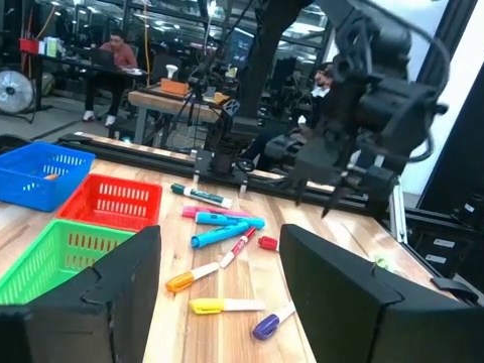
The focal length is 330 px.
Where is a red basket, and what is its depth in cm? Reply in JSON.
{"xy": [112, 202], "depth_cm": 51.0}
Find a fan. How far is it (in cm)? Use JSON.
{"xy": [8, 90], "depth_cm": 351.4}
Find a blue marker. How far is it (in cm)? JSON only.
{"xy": [213, 236], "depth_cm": 48.2}
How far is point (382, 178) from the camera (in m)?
0.425
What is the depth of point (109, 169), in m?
0.691
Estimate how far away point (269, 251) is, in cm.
50.4
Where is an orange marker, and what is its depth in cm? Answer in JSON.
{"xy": [182, 281], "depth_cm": 37.9}
